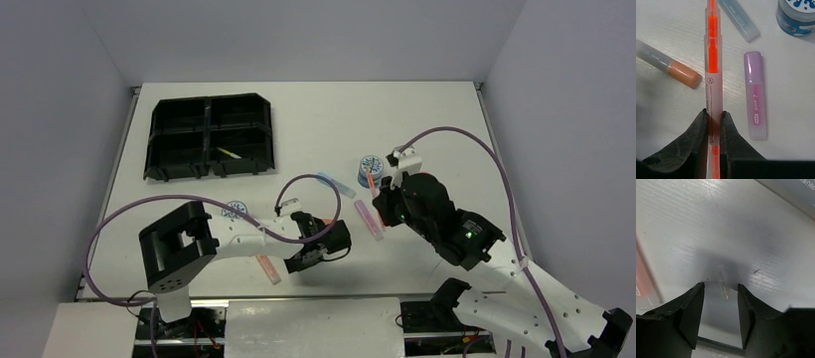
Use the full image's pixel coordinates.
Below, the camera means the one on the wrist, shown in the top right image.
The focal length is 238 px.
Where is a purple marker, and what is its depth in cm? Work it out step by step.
Location: (754, 95)
Edge pixels: (752, 51), (758, 140)
Apparent span = √((758 − 752)² + (140 − 51)²) = 89 px
Actual span ≈ 11.9 cm
Distance = focal length × actual span ÷ apparent span = 238 × 11.9 ÷ 89 = 31.8 cm
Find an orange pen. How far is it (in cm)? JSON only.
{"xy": [712, 59], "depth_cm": 13.1}
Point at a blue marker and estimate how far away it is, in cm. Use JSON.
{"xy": [731, 7], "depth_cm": 33.8}
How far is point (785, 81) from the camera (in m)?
0.325
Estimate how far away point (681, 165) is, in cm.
6.7
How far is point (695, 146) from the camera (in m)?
0.091
